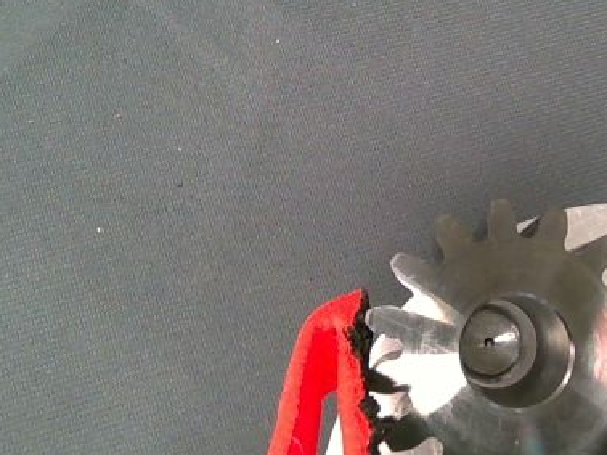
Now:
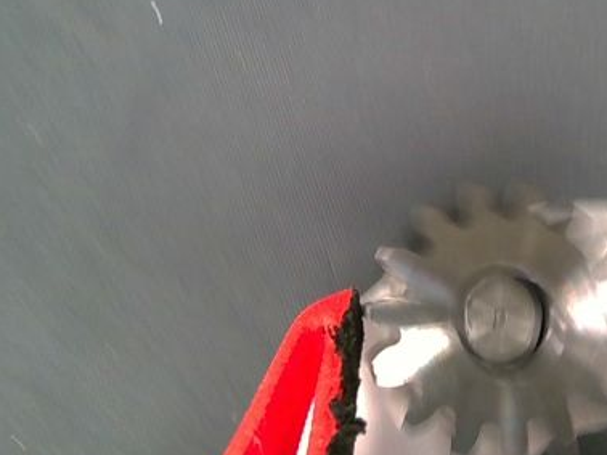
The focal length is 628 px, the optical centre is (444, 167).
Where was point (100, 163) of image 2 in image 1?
[234, 172]
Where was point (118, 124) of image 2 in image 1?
[248, 138]
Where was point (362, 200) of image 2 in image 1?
[458, 200]
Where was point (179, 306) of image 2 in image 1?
[305, 294]
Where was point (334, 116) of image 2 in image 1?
[432, 127]
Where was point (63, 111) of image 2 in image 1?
[202, 128]
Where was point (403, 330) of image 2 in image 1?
moved
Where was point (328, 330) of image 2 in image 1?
on the gripper
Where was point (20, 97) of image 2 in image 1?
[167, 117]
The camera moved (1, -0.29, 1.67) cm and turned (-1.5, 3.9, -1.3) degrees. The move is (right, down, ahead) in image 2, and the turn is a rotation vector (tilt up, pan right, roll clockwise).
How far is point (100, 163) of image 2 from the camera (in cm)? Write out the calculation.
Match in image 1: (234, 172)
Lens distortion: small
Corrected for the turn = (234, 172) rotated by (1.5, -3.9, 1.3) degrees = (185, 150)
Disparity in x = 185 - 100 = 85 px
Pixels from centre = 185 - 444 = -259 px
Depth = (focal length × move right - pixels from centre × move ahead) / disparity = (628 × 1 - (-259) × 1.67) / 85 = (628 - (-432.53)) / 85 = 1060.53 / 85 = 12.5 cm
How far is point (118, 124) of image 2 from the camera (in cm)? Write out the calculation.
Match in image 1: (248, 138)
Lens distortion: small
Corrected for the turn = (248, 138) rotated by (1.5, -3.9, 1.3) degrees = (201, 116)
Disparity in x = 201 - 118 = 83 px
Pixels from centre = 201 - 444 = -243 px
Depth = (focal length × move right - pixels from centre × move ahead) / disparity = (628 × 1 - (-243) × 1.67) / 83 = (628 - (-405.81)) / 83 = 1033.81 / 83 = 12.5 cm
